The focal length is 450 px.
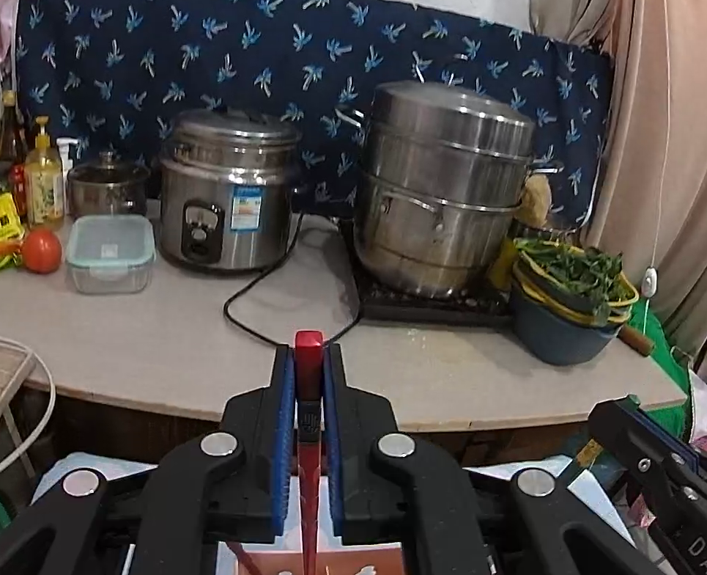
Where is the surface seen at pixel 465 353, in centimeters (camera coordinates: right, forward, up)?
(18.1, 70.7, -10.7)

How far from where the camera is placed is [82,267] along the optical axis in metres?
0.589

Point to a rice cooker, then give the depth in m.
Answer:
(228, 218), 0.696 m

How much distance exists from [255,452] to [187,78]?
95.5 centimetres

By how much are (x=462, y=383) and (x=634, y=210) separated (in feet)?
2.253

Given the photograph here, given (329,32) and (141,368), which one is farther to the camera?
(329,32)

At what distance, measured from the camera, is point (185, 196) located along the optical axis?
67.8 centimetres

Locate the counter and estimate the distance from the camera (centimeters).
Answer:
(190, 321), 63.7 centimeters

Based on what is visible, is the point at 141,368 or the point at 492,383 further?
the point at 492,383

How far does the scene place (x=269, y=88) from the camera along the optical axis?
2.860 feet

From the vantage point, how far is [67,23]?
0.721 meters

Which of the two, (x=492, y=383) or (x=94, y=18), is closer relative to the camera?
(x=492, y=383)

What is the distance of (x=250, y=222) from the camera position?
71.8cm

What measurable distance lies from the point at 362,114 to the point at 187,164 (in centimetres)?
40.7

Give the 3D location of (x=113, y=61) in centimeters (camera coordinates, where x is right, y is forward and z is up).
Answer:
(-52.3, 79.5, 49.0)

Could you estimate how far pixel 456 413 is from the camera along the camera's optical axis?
0.578 metres

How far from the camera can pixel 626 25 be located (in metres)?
0.792

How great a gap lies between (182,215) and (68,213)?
1.135 feet

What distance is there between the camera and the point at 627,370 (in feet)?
2.395
